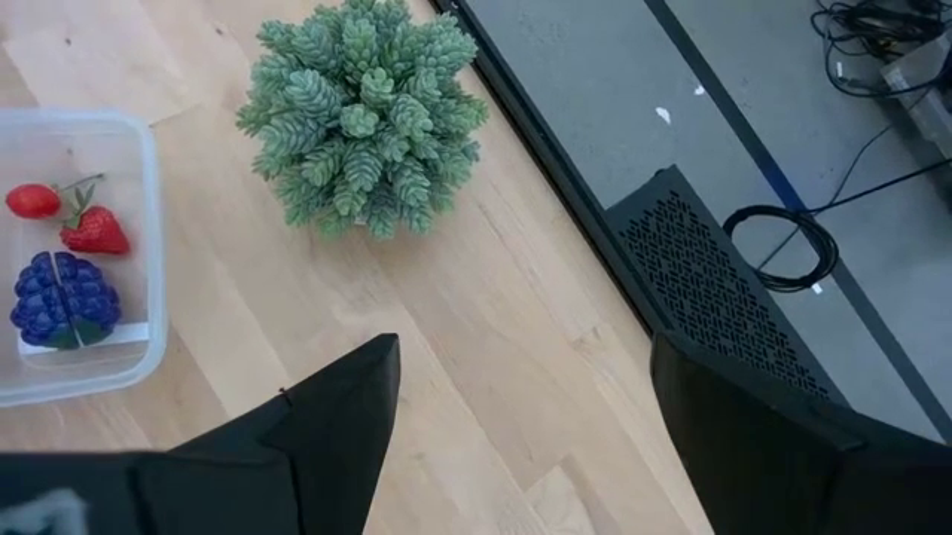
Left or right of the claw is the red berry seen at x=97, y=237? Tell me briefly. Looks like left.
What's the horizontal offset of the pale-green spiky ball from the tool tip in this view? Tell me briefly. Best guess: 71 mm left.
Tell me the distance from the viewpoint to the red berry seen at x=97, y=237. Tell me briefly. Roughly 309 mm.
